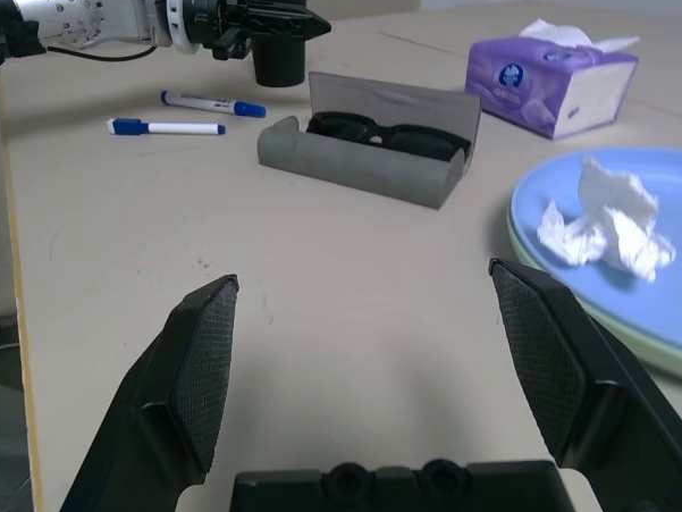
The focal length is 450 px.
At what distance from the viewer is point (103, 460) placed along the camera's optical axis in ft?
0.23

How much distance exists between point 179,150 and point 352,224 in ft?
0.59

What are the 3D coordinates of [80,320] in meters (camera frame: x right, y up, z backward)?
(-0.130, -0.032, -0.217)

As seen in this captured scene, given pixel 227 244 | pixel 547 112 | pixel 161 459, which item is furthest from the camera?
pixel 547 112

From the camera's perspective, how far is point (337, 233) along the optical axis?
286 mm

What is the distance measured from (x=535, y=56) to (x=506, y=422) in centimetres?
35.7

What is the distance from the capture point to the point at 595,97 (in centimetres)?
41.2

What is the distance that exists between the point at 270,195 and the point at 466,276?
14.9cm

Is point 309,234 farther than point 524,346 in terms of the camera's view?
Yes

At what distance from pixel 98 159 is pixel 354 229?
0.23 metres

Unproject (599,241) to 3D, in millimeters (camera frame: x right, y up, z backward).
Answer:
(143, 8, -248)

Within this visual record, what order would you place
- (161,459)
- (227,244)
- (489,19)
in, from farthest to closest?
(489,19), (227,244), (161,459)

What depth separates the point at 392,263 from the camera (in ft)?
0.86

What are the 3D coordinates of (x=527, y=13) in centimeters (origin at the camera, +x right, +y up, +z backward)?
(41.5, 54.2, -100.2)

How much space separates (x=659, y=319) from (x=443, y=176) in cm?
14.7

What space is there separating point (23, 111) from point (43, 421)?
0.40 metres

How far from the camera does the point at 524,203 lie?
276 mm

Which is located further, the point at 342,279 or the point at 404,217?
the point at 404,217

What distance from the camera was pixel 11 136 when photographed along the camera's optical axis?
0.40 m

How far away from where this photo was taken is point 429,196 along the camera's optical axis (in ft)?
1.02

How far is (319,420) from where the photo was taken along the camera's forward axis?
0.18m

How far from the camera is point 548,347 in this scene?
0.09 meters

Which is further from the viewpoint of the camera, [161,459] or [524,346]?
[524,346]
